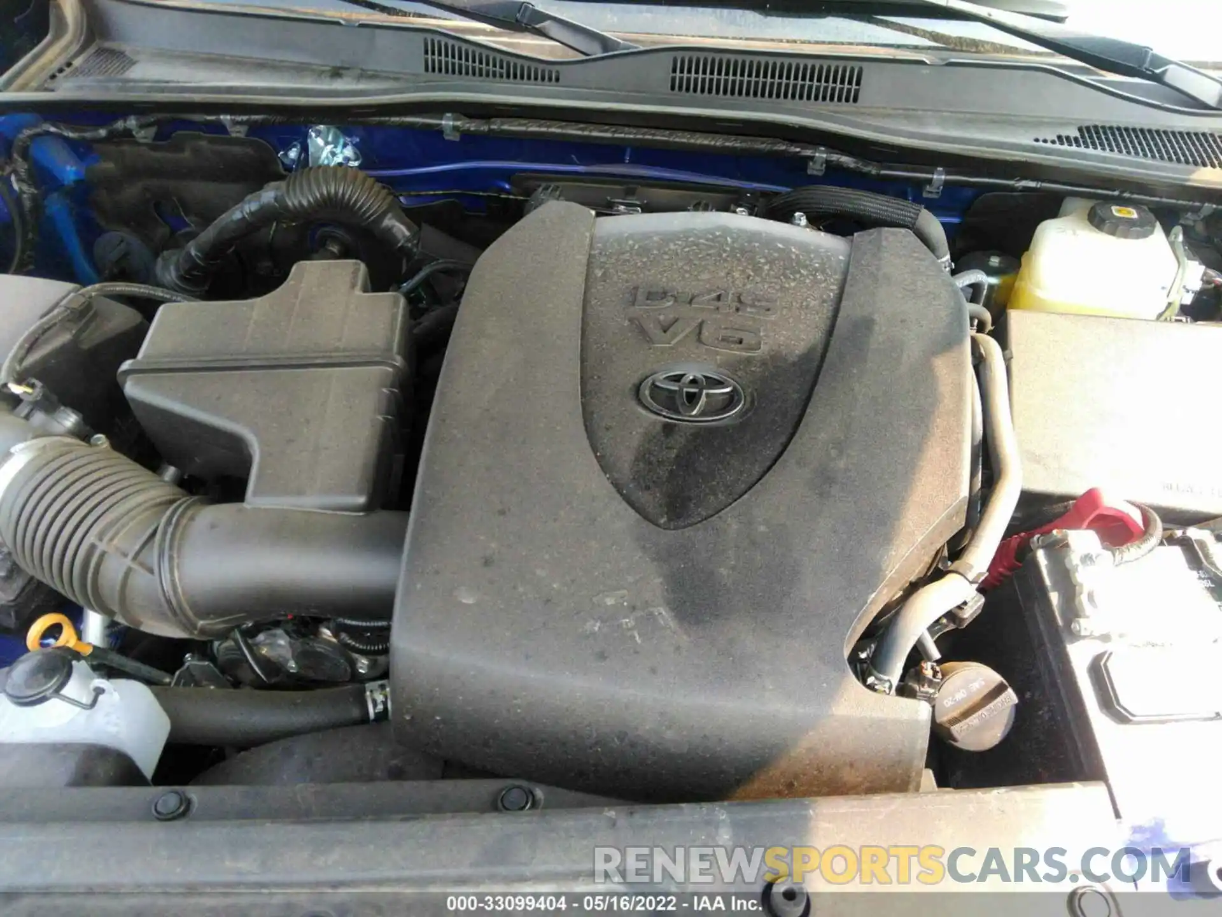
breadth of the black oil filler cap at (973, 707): 7 cm
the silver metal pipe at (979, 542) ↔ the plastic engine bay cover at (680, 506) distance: 28 cm
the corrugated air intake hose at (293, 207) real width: 5 cm
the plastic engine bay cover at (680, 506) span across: 54 cm
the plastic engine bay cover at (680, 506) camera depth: 98 cm
